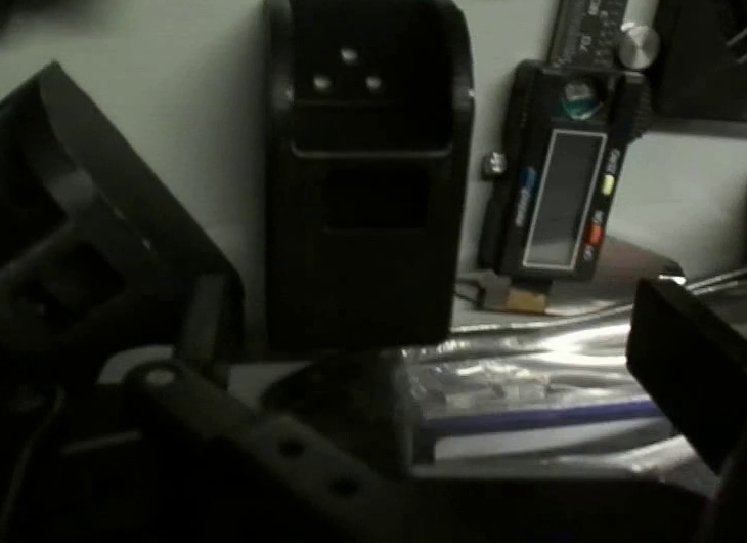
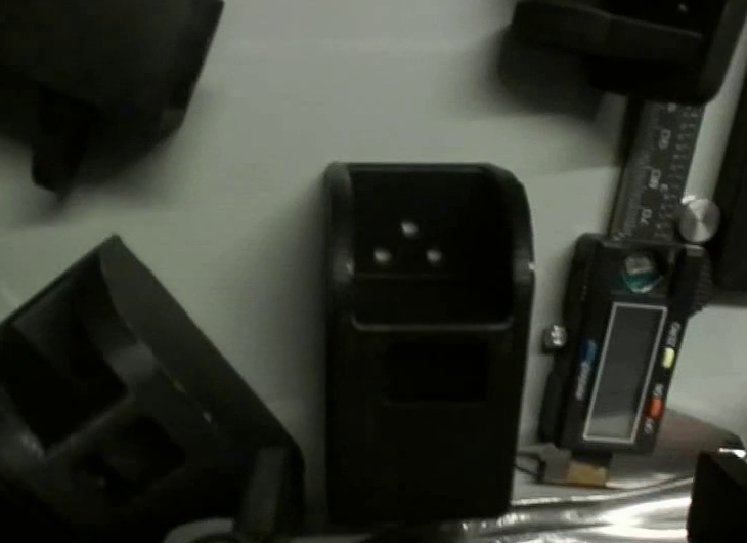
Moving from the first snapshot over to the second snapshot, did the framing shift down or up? up
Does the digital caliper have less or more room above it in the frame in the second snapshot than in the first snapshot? more
